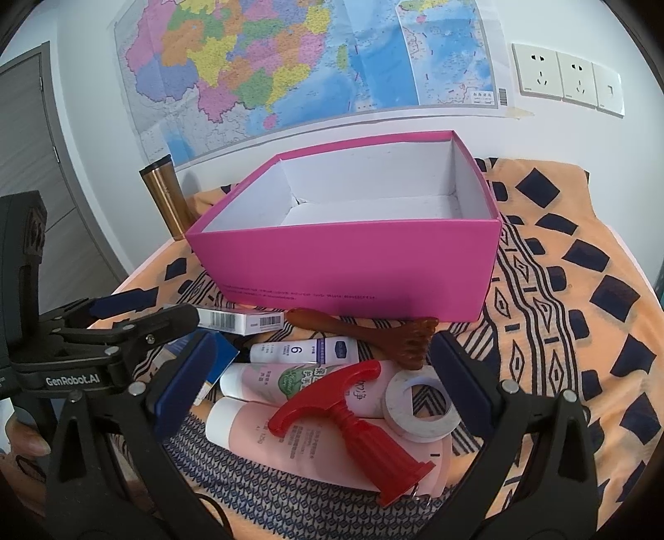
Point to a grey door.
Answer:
[29, 165]

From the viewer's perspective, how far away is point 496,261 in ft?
0.774

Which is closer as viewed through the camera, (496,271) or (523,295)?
(523,295)

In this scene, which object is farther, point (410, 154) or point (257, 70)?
point (257, 70)

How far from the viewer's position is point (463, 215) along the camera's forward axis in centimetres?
28.7

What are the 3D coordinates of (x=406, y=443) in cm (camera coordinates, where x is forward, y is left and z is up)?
(12.5, -5.3, -11.5)

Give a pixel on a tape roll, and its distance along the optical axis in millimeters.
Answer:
[423,407], 149 millimeters

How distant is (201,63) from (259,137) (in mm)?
238

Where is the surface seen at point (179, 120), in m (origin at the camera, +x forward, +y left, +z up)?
(0.494, 0.356, 0.350)

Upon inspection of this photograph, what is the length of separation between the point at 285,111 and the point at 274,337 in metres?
0.388

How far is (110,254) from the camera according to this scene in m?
1.069

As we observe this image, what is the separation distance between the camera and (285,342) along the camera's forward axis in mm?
213

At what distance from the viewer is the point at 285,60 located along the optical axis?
1.118 ft

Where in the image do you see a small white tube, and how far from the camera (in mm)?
[305, 350], 203 mm

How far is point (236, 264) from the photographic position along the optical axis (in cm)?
24.2

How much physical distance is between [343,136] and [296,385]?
0.391 meters

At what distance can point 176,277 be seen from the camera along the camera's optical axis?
1.281 ft

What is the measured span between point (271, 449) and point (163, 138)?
0.743m

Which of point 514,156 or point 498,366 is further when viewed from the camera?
point 514,156

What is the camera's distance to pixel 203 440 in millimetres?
157

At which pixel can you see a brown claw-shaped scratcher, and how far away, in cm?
[365,332], 20.7 cm
